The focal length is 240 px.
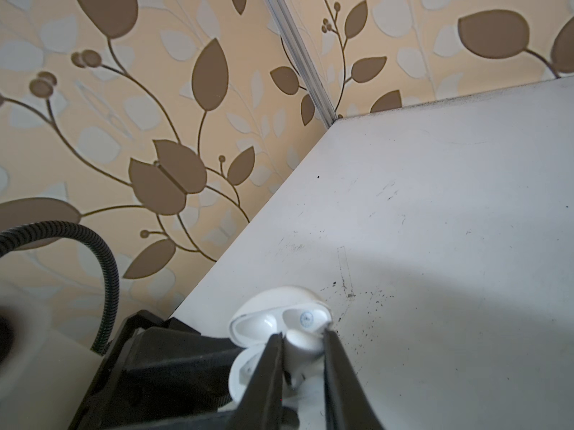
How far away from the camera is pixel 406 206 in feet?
1.172

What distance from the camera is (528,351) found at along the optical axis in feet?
0.619

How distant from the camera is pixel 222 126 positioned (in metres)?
0.601

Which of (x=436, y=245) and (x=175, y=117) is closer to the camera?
(x=436, y=245)

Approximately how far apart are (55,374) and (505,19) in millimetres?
644

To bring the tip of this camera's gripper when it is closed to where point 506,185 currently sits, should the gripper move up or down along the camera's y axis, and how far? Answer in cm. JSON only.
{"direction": "up", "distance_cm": 8.4}

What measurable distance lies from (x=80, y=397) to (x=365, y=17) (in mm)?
678

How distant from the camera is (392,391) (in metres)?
0.226

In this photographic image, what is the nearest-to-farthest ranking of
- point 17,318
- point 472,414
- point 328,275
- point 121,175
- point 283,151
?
point 17,318 < point 472,414 < point 328,275 < point 121,175 < point 283,151

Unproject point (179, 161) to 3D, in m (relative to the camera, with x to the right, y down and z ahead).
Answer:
(-0.238, -0.115, 0.558)

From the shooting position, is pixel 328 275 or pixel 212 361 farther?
pixel 328 275

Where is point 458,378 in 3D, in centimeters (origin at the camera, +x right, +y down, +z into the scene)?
(15.0, 13.4, 20.4)

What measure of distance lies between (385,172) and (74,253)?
0.598m

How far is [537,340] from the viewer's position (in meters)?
0.189

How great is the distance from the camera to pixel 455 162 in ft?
1.177

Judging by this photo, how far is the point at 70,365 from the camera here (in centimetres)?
12.4

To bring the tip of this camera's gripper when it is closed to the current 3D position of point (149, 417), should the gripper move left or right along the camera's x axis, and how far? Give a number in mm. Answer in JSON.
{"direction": "left", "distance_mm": 74}

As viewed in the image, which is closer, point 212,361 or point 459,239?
point 212,361

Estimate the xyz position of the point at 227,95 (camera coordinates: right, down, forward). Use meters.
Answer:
(-0.143, -0.275, 0.596)

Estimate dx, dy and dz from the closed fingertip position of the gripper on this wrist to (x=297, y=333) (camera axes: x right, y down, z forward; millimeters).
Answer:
(-1, -3, 3)

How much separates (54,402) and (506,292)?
332 millimetres

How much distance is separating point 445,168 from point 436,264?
0.167 meters

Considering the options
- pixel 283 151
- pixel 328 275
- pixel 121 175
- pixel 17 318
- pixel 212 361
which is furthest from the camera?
pixel 283 151

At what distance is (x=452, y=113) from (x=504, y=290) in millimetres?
350

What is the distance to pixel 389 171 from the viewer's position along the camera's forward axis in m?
0.434

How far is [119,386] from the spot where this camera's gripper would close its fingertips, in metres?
0.093

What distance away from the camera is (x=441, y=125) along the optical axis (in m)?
0.436
